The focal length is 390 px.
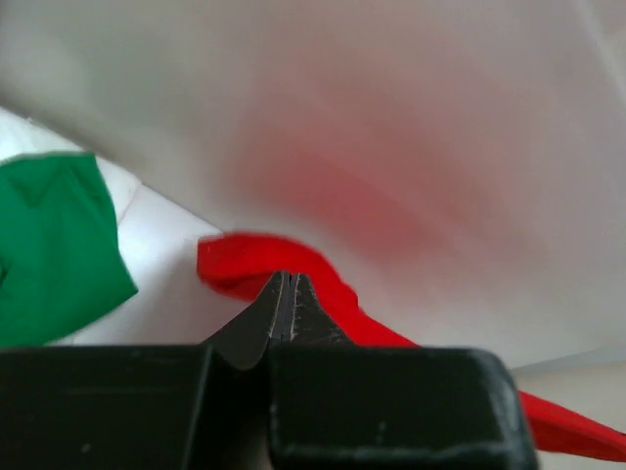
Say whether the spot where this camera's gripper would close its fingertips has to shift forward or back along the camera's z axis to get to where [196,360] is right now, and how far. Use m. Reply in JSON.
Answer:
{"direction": "back", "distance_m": 0.111}

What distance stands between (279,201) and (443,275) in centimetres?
33.3

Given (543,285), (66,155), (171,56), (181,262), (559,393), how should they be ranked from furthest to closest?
1. (559,393)
2. (543,285)
3. (181,262)
4. (66,155)
5. (171,56)

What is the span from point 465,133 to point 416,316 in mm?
477

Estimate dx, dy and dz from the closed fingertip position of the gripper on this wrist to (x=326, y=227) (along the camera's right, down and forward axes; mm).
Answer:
(39, -35, 484)

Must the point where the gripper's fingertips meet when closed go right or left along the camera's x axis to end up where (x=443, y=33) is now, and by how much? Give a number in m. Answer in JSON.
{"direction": "right", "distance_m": 0.142}

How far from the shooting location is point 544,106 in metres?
0.420

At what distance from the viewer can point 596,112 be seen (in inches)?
16.48

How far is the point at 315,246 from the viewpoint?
2.222 ft

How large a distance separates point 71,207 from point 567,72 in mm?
583

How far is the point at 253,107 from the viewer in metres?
0.471

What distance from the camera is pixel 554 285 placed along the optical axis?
0.681 meters

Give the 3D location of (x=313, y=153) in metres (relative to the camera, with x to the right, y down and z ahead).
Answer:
(0.011, -0.114, 0.515)

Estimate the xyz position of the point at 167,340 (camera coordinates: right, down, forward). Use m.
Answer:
(-0.185, 0.136, 0.515)

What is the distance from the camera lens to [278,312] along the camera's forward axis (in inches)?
3.94

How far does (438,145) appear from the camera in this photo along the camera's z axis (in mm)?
479

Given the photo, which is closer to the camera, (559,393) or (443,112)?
(443,112)

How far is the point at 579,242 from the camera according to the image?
0.586m

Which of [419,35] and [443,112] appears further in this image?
[443,112]

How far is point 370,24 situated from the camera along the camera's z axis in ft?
1.239

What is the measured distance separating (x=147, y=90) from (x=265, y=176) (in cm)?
18.8

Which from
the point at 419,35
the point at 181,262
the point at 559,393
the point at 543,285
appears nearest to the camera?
the point at 419,35

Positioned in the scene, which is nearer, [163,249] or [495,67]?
[495,67]

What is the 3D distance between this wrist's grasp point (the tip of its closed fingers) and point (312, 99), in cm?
35.2

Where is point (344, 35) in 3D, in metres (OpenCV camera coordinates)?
(0.040, -0.207, 0.389)

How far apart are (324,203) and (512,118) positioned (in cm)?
27.1

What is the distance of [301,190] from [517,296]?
1.549ft
